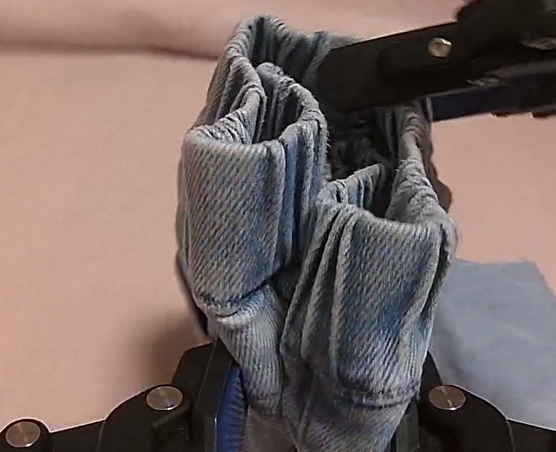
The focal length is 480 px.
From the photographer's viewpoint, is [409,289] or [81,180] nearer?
[409,289]

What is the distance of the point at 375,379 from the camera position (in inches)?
3.29

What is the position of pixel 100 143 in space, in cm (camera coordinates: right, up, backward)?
(-14.1, 6.2, -35.6)

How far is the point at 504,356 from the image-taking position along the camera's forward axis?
29.0 cm

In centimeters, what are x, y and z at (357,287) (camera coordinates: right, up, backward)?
(1.4, -1.1, -8.3)

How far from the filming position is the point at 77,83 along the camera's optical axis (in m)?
0.417

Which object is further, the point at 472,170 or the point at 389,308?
the point at 472,170

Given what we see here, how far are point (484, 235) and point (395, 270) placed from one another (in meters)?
0.361

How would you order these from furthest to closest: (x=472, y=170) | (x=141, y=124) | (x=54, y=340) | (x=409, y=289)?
1. (x=472, y=170)
2. (x=141, y=124)
3. (x=54, y=340)
4. (x=409, y=289)

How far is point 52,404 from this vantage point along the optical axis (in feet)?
0.633

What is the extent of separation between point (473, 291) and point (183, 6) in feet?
1.469

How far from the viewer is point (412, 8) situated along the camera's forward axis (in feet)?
2.428

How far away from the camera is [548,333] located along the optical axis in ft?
1.038

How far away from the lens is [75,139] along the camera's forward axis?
0.352 meters

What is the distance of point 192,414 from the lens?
8.2 cm

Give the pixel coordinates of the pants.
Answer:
(314,240)

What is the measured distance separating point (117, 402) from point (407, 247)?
0.178 m
